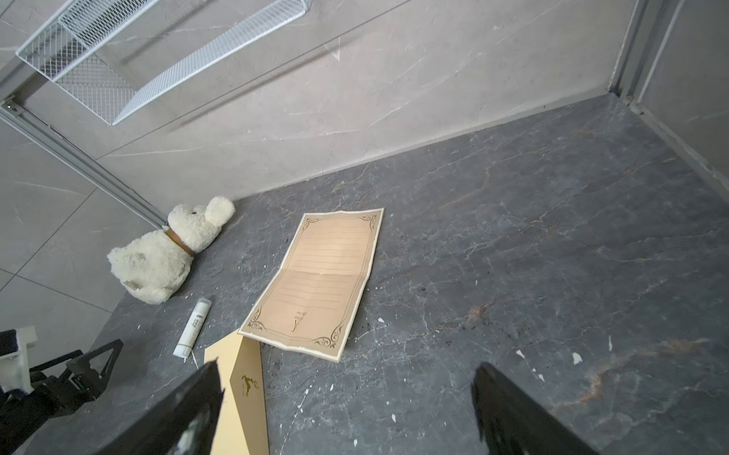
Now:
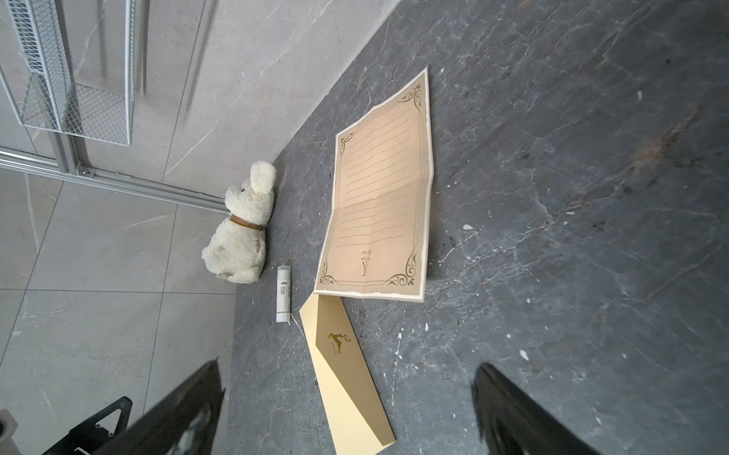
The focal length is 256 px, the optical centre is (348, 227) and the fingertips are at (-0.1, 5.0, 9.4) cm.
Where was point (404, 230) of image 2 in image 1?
[337, 306]
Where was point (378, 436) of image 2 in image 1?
out of view
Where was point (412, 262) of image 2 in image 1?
[338, 331]
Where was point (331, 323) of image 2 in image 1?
[247, 366]
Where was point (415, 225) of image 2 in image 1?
[347, 305]
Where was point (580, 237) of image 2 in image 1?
[439, 347]
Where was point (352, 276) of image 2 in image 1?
[281, 328]
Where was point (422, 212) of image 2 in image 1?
[354, 299]
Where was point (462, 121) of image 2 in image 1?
[395, 251]
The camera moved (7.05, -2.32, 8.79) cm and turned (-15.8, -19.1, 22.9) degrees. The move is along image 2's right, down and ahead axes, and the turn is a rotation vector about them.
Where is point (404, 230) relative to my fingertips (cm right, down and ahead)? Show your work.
In image 1: (337, 306)
Lens distortion: small
Corrected for the turn = (337, 306) rotated by (15.8, 19.1, -22.9) degrees = (440, 217)
Shift in x = 440 - 404 = 36 px
Pixels from centre = 440 - 348 = 92 px
Depth = (focal length * move right - pixels from centre * move ahead) / shift = (256 * 7.05 - 92 * 8.79) / 36 = (1804.8 - 808.68) / 36 = 996.12 / 36 = 27.7 cm
Right of the camera = (x - centre x) * depth / focal length = (404 - 348) * 27.7 / 256 = 6.1 cm
Down from the camera = (y - centre y) * depth / focal length = (230 - 227) * 27.7 / 256 = 0.3 cm
Offset = (right, down, depth) - fingertips = (6.1, 0.3, 27.7) - (-0.1, 5.0, 9.4) = (6.2, -4.7, 18.3) cm
If I closed now, would that point be between the fingertips? no
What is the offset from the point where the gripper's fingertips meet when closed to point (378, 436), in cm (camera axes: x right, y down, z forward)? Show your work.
In image 1: out of view, so can't triangulate
Estimated depth: about 26.3 cm
Right of the camera: about 3.2 cm
Down from the camera: about 20.2 cm
Offset = (right, down, depth) - fingertips = (3.2, 20.2, 26.3) - (-0.1, 5.0, 9.4) = (3.3, 15.2, 16.9) cm
If I closed now, would that point be between the fingertips? no
